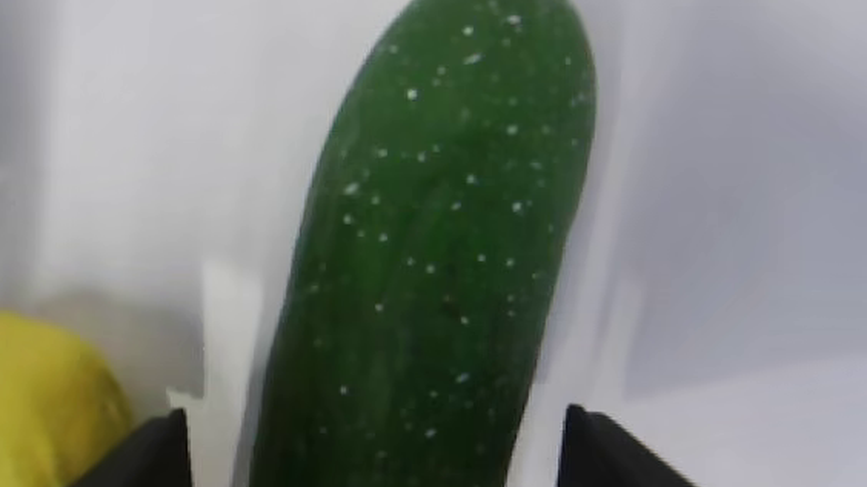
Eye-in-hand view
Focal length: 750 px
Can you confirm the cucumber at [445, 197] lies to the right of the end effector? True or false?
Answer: true
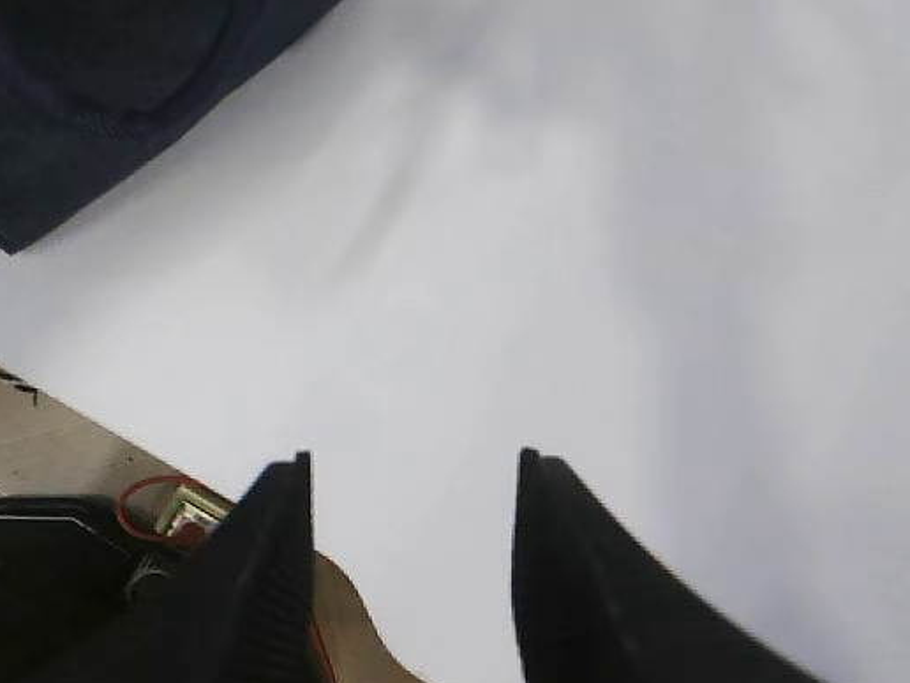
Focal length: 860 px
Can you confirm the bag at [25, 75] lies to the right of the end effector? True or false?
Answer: false
